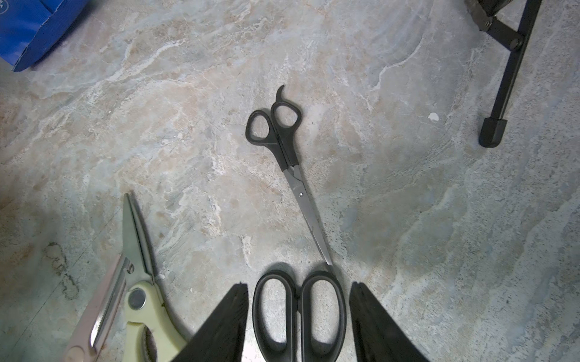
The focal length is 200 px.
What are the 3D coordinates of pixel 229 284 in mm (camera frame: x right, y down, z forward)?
(-54, 82, 169)

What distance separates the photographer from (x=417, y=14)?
0.198 m

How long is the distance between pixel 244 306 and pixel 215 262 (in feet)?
0.264

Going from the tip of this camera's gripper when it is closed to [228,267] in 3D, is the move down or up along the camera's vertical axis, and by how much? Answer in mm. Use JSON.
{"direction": "down", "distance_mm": 19}

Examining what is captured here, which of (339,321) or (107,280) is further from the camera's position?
(107,280)

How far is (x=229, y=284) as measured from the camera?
16.9cm

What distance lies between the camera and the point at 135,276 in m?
0.176

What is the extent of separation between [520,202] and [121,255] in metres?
0.338

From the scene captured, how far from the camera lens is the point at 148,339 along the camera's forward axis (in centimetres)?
16.8

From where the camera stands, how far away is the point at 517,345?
0.480 feet

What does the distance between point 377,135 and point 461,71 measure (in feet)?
0.313

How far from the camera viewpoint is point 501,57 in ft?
0.603

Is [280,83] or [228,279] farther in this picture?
[280,83]

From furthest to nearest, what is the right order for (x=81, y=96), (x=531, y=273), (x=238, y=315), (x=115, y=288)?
(x=81, y=96)
(x=115, y=288)
(x=531, y=273)
(x=238, y=315)

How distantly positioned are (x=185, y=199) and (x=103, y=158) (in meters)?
0.095

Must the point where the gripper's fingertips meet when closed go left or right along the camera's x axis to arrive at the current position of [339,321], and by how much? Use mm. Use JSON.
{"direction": "right", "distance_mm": 34}

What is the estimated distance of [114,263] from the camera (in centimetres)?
18.0

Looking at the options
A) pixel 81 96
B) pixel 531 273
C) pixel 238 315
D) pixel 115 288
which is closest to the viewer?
pixel 238 315

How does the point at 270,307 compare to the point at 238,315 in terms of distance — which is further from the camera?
the point at 270,307

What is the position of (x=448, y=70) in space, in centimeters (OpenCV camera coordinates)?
(14.0, -9.2, 18.6)

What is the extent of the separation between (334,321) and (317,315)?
0.043ft

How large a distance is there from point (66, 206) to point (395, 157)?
1.008 ft

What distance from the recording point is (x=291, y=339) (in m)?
0.152

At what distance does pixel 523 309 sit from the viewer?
0.494 feet

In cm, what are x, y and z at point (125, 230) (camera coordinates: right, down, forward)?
(-15.2, 4.3, 18.3)

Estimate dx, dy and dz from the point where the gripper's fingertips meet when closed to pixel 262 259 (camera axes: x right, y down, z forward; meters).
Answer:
(-0.027, 0.013, 0.075)

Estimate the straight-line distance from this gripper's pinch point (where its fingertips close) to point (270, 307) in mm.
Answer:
84
